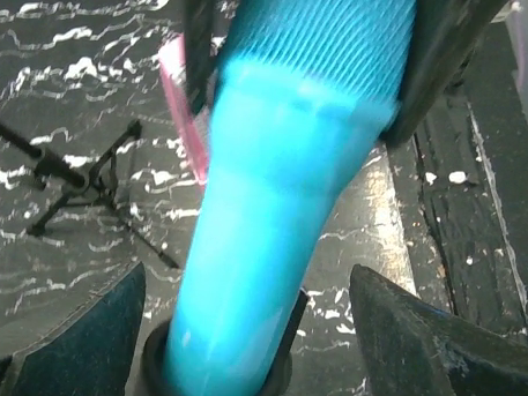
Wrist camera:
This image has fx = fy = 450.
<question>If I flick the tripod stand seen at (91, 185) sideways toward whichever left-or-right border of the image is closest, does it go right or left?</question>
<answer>left</answer>
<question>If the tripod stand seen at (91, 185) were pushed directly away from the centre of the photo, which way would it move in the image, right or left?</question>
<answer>left</answer>
